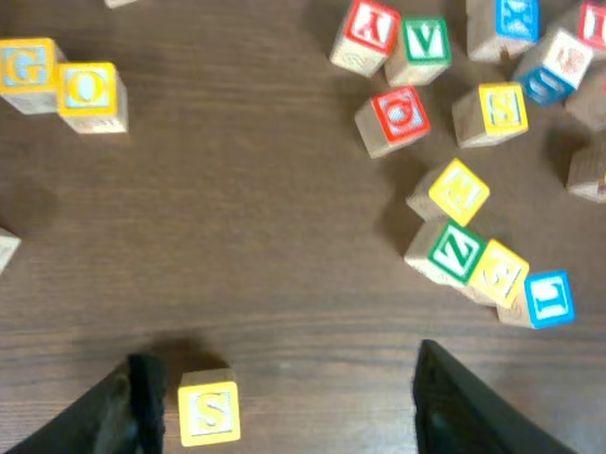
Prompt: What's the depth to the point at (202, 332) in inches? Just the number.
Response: 9.6

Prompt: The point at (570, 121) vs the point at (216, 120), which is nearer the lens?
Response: point at (216, 120)

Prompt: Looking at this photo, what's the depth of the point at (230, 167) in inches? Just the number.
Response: 10.2

